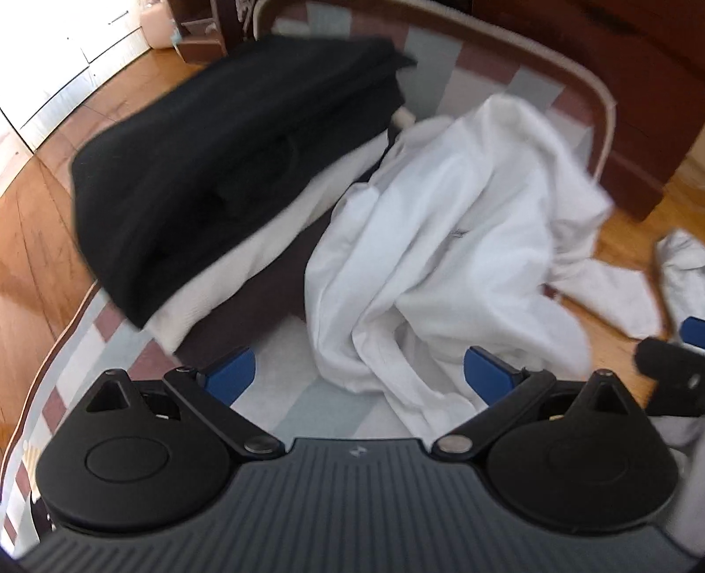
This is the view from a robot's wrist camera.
- Report the depth value at the checked rug seen at (304,410).
1. 0.621 meters 2. 0.159 meters 3. 0.314 meters
- 3.
- Report the depth value at the spot at (469,69).
1. 0.262 meters 2. 0.164 meters
- 1.
- Report the depth value at the crumpled white shirt seen at (445,265).
1. 0.250 meters 2. 0.503 meters 3. 0.124 meters
- 1.
- Report the depth value at the spot at (451,23).
1. 0.216 meters 2. 0.997 meters 3. 0.465 meters 4. 0.101 meters
- 1.
- Report the depth value at the spot at (383,351).
1. 0.140 meters 2. 0.564 meters 3. 1.130 meters 4. 0.281 meters
- 4.
- Report the depth value at the spot at (422,131).
1. 0.331 meters 2. 0.548 meters
- 1.
- how far the spot at (451,23) from the spot at (469,69)
1. 0.035 meters 2. 0.092 meters 3. 0.057 meters
- 3.
- Please report the distance between the lens and the spot at (479,178).
1. 0.422 meters 2. 0.278 meters
- 2.
